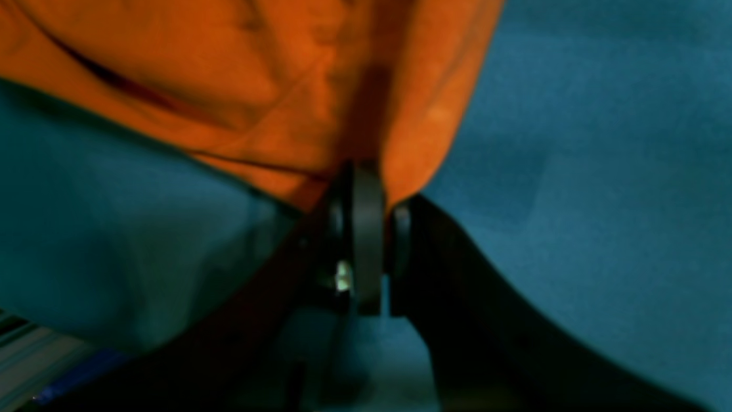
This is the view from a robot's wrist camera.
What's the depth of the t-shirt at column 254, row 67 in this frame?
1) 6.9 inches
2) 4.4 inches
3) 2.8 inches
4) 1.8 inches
2
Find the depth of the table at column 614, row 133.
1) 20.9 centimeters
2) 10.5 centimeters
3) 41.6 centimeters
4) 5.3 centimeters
2
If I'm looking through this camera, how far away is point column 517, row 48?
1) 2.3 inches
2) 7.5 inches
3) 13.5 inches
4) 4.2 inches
4
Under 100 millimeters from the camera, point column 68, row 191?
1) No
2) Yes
1
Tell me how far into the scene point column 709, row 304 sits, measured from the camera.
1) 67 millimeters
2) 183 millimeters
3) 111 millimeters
3
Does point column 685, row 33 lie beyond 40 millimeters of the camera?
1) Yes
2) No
1
